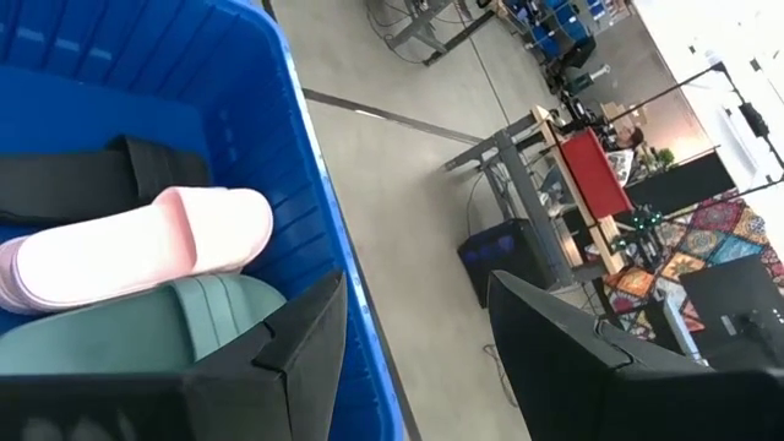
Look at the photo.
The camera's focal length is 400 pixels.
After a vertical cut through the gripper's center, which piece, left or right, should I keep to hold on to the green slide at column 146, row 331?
left
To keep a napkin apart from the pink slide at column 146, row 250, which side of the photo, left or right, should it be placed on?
right
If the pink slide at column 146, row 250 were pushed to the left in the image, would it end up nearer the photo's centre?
no
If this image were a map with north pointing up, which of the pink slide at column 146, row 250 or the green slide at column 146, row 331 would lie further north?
the pink slide
